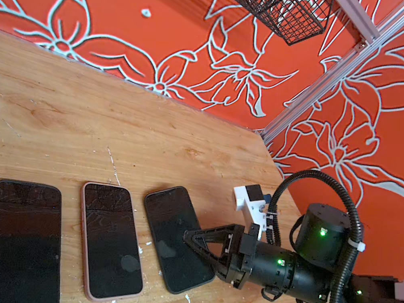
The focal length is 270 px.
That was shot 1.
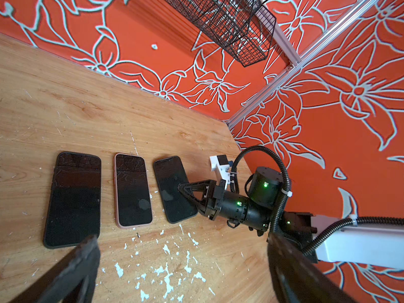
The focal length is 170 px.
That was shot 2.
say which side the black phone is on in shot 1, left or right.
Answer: Left
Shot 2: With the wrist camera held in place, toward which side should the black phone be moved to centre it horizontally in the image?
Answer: Right
